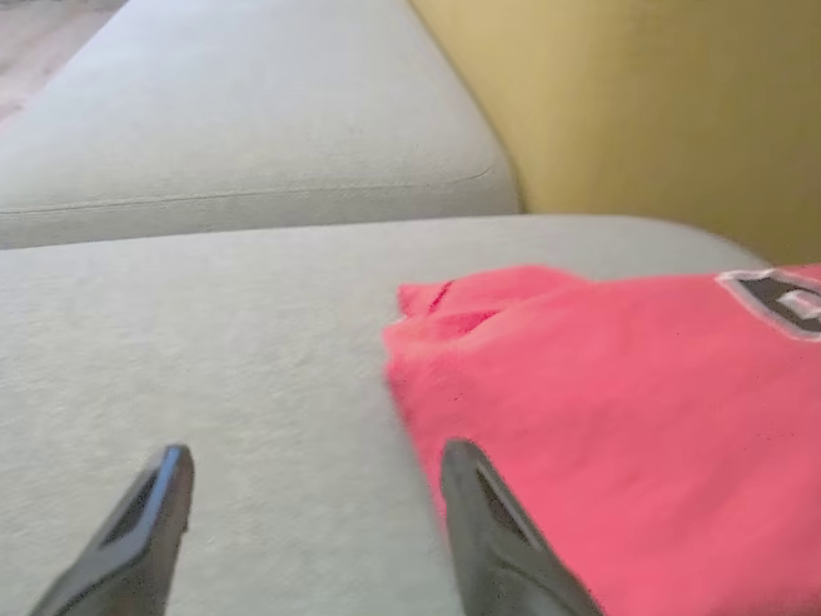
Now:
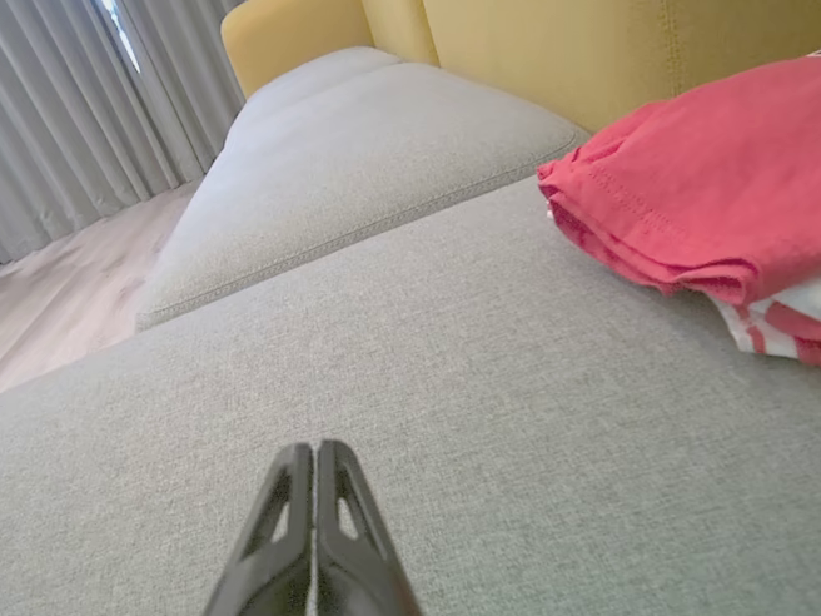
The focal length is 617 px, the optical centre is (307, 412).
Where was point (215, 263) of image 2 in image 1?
[60, 176]
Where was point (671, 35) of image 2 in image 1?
[618, 104]
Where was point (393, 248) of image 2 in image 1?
[234, 285]
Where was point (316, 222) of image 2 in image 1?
[189, 167]
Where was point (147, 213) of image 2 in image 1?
[51, 17]
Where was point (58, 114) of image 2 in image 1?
out of view
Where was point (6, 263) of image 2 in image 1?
out of view
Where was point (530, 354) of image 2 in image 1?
[297, 563]
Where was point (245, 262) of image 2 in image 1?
[95, 188]
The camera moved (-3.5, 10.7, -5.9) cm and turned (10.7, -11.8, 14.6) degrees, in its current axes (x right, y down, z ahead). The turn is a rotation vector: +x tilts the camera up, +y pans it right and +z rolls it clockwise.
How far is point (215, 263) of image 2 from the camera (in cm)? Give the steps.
Same point in image 1: (60, 176)
Lens distortion: small
Corrected for the turn = (60, 176) rotated by (-10.7, 11.8, -14.6) degrees = (173, 357)
Disparity in y = 357 - 263 = 94 px
Pixels from centre = 357 - 412 = -55 px
Depth = (focal length · move down - pixels from centre · move ahead) / disparity = (617 · 10.7 - (-55) · (-5.9)) / 94 = (6601.9 - 324.5) / 94 = 6277.4 / 94 = 66.8 cm
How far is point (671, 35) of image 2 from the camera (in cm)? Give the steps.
Same point in image 1: (618, 104)
Lens distortion: too large to triangulate
Depth by eye ≈ 51.6 cm
